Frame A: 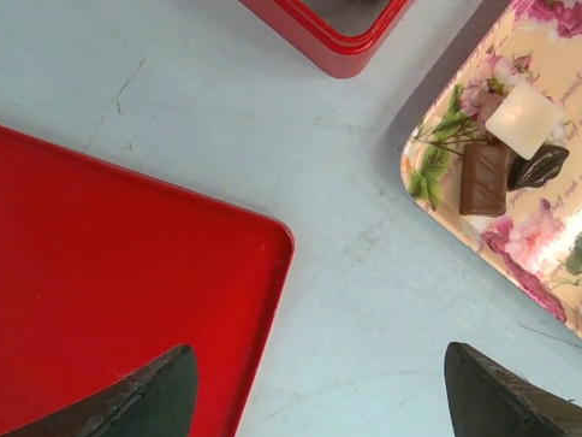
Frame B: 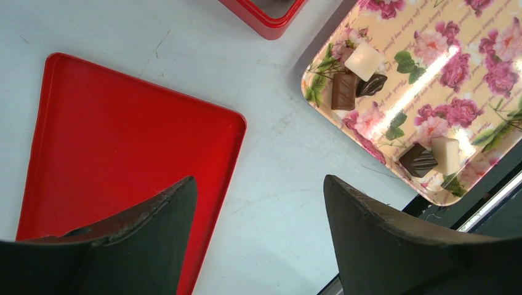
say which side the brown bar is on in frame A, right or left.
right
